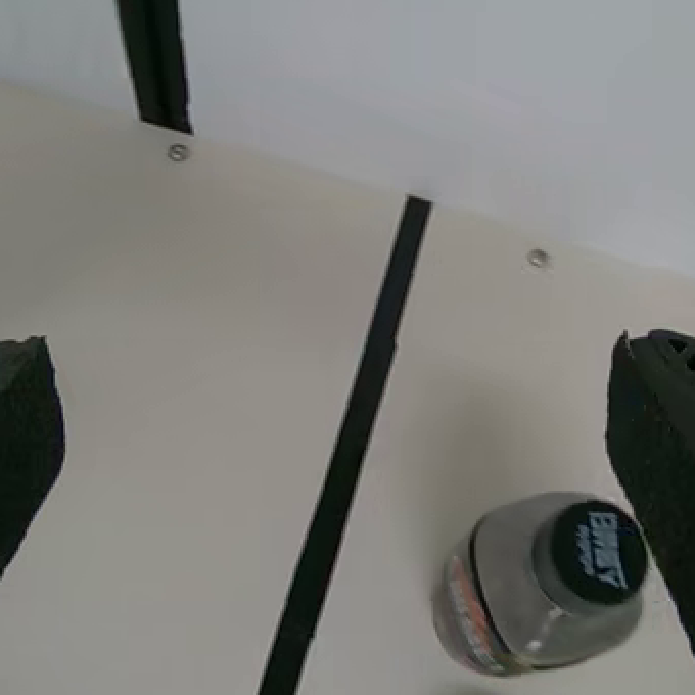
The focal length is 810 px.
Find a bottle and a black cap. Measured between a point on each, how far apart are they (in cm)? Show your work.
Bottle: pixel (538, 591), depth ≈ 30.1 cm
Black cap: pixel (597, 546), depth ≈ 29.1 cm
Gap in the image plane ≈ 2.8 cm
Depth gap = 30.1 − 29.1 = 1.0 cm
Total distance = √(gap in the image plane² + depth gap²) = √(2.8² + 1.0²) = 3.0 cm
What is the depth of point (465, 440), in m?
0.479
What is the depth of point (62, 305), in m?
0.484
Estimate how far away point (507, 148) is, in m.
0.497
